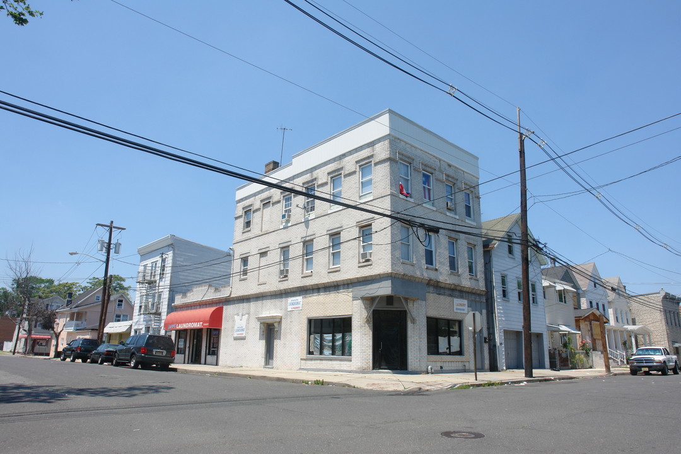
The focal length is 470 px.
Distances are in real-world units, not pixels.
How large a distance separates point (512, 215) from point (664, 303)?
38526mm

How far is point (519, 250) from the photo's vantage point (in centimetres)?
3055

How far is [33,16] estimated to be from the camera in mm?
10703

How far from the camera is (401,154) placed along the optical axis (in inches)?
896

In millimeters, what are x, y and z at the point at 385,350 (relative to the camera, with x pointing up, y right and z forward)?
(-5576, 2029, 21125)

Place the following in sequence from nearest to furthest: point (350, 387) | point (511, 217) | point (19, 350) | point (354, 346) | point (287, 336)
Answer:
point (350, 387) < point (354, 346) < point (287, 336) < point (511, 217) < point (19, 350)

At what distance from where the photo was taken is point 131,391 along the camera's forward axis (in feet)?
39.9

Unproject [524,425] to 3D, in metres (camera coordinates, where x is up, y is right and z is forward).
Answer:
(-3.38, 3.13, 7.98)

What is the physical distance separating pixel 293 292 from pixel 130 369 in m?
8.72

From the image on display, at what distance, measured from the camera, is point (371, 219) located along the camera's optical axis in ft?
72.8

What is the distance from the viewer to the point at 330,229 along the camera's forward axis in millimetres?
24078

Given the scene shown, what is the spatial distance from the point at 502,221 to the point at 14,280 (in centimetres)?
5561

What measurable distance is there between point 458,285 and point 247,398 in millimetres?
15388

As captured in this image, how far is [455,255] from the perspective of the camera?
24922 mm

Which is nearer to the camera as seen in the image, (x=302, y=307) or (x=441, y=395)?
(x=441, y=395)

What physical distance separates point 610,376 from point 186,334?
1058 inches

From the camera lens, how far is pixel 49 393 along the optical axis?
11523 millimetres

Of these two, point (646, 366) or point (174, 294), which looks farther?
point (174, 294)

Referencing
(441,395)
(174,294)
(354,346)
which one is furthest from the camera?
(174,294)

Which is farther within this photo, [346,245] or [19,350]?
[19,350]

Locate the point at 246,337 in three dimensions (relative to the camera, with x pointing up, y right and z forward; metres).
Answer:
(-6.61, -5.63, 28.02)

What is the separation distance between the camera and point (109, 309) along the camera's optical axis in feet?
200

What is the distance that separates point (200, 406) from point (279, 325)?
1620 centimetres
